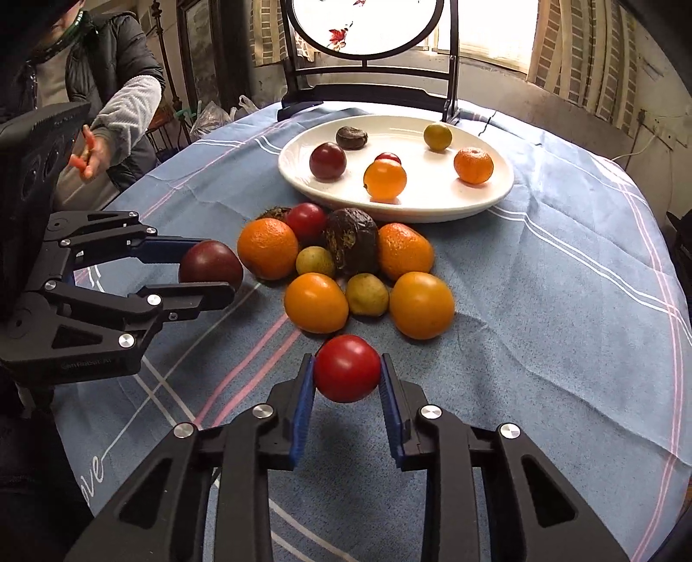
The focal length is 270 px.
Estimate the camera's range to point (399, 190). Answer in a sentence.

In camera coordinates, point (399, 190) has a depth of 0.216 m.

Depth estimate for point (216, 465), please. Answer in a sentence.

Measured from the camera, point (216, 465) is 0.062 m away.

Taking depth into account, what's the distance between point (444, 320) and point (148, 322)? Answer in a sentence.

The direct distance between point (444, 320) and point (148, 322) works out to 0.149 m.

